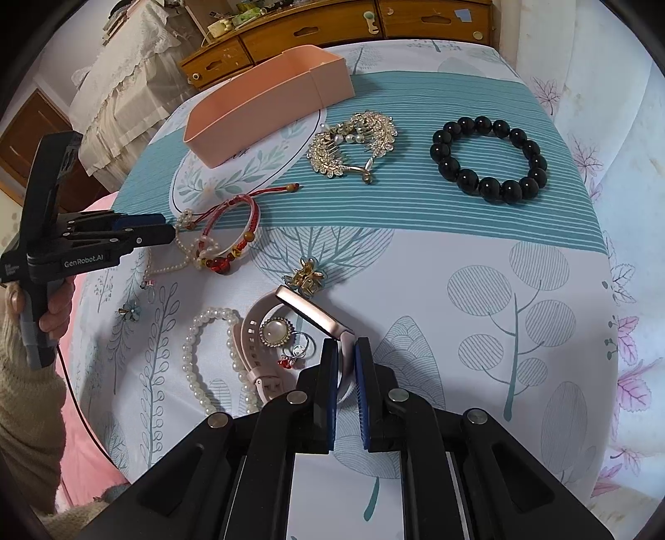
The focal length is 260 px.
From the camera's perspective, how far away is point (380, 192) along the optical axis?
160 millimetres

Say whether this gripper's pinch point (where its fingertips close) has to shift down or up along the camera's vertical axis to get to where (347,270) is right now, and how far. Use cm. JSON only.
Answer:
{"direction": "up", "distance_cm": 4.5}

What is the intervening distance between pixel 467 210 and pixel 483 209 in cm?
1.1

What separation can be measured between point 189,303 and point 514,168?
0.267 meters

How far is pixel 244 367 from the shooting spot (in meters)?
0.142

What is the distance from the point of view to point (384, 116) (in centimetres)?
16.7

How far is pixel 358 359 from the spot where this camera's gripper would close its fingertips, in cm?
2.4

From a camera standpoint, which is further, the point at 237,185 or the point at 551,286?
the point at 237,185

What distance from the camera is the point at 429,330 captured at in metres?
0.125

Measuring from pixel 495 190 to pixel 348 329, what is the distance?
0.121 meters

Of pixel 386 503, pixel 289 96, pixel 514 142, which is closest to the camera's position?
pixel 386 503

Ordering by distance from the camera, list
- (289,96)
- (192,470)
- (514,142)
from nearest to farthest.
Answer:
(192,470)
(514,142)
(289,96)

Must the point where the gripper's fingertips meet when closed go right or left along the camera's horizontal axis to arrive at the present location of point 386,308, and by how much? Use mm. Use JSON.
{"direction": "right", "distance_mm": 22}

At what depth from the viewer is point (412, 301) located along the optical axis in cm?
13.2

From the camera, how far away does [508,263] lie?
0.124 metres

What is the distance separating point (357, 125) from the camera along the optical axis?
6.95 inches

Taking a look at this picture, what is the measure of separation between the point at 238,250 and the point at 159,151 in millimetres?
364

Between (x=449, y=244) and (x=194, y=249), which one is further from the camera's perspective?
(x=194, y=249)

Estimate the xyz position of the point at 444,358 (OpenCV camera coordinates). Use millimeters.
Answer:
(51, 37, 118)

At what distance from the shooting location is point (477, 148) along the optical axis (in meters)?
0.155

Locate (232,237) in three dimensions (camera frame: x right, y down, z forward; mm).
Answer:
(-85, -37, 180)

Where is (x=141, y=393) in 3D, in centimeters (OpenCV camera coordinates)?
(-18.0, 9.6, 15.9)

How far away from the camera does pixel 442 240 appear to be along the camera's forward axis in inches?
5.46

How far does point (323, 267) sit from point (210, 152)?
18.1 centimetres

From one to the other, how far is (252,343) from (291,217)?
8.9cm

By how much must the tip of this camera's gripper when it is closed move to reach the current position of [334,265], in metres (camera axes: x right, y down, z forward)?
(-0.006, -0.048, 0.021)

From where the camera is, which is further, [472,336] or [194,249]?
[194,249]
